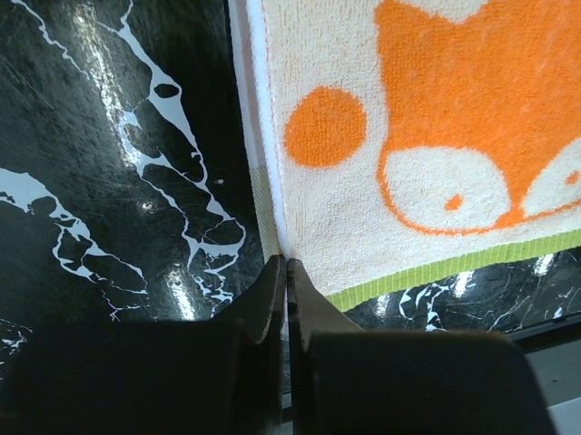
Estimate depth: the spot at pixel (x=54, y=101).
I'd estimate 10.8 cm.
What distance separates the spot at pixel (x=293, y=26) from the camera?
Somewhere near 10.7 cm.
In terms of distance to the camera, which is greater: the spot at pixel (x=453, y=343) or the spot at pixel (x=349, y=298)?
Looks like the spot at pixel (x=349, y=298).
